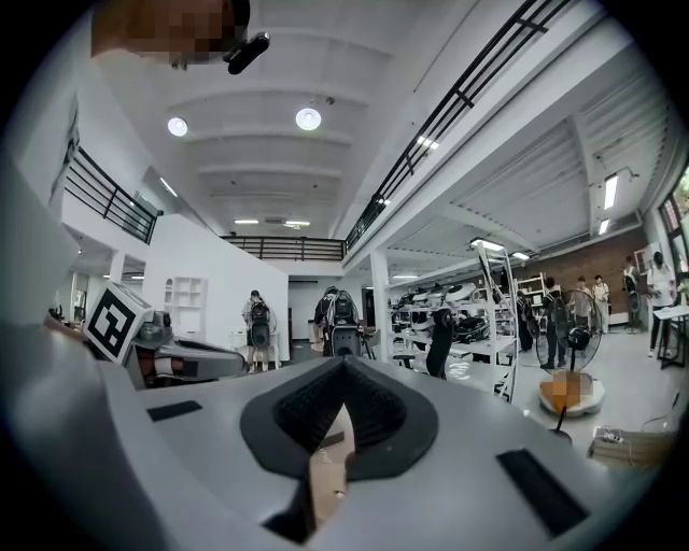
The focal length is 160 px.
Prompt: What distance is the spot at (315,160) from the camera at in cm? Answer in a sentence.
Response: That's 488 cm.

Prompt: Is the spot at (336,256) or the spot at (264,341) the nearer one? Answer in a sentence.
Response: The spot at (264,341) sits closer.

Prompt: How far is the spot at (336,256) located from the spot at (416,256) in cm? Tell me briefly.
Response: 262 cm

